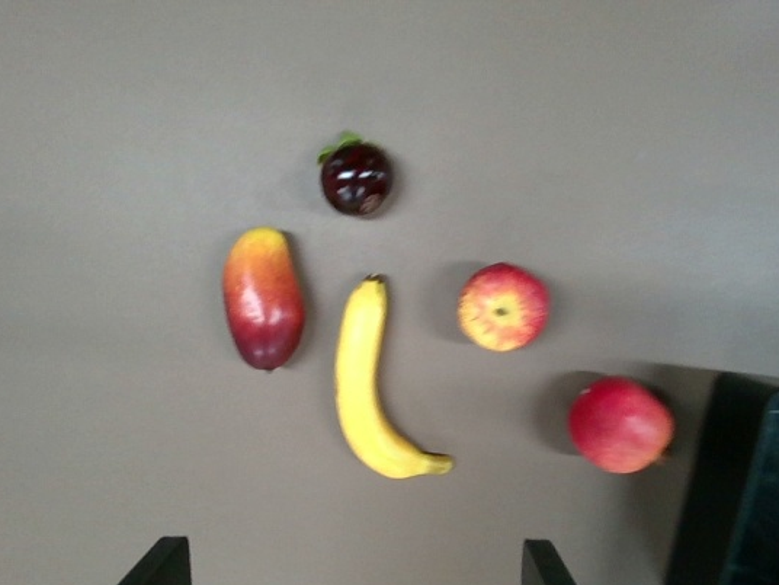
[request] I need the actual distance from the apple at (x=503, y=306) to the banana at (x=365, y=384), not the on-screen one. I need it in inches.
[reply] 5.5 inches
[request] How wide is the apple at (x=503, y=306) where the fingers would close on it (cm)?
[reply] 7.0 centimeters
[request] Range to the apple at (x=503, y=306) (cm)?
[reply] 44.0 centimeters
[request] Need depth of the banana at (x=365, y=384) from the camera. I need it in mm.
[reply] 495 millimeters
